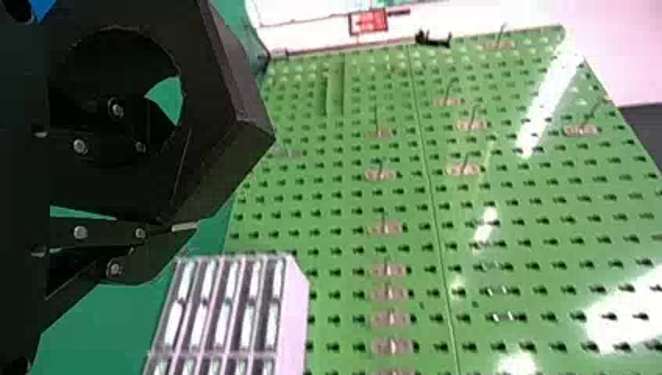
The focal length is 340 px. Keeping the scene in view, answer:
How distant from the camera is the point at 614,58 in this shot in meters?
1.33

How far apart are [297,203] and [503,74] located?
726 millimetres

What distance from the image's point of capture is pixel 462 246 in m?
0.71

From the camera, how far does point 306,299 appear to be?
2.242 feet

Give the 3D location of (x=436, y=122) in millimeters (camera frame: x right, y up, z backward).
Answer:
(285, 187, -927)

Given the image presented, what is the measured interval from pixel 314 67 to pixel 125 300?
3.030 feet

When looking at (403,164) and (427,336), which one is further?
(403,164)

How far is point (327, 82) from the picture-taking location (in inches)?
43.67

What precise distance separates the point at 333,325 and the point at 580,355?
431mm

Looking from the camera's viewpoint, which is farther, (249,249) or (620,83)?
(620,83)

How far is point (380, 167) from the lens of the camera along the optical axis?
2.839ft

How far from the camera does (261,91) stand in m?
1.13

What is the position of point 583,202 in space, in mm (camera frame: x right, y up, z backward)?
(547, -26, -729)

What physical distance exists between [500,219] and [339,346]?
0.43 m

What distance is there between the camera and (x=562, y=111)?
2.888 feet

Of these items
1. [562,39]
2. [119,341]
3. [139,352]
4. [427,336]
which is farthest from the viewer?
[562,39]

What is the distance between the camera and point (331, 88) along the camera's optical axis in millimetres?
1084

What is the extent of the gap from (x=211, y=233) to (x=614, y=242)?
84.1 centimetres

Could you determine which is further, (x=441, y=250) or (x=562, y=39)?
(x=562, y=39)

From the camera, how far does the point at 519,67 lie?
1.01m

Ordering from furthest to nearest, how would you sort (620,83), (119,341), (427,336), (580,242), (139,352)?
(620,83) > (580,242) > (427,336) > (139,352) > (119,341)

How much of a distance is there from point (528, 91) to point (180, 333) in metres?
1.03

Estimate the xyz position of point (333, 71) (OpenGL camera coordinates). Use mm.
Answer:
(2, 403, -1135)
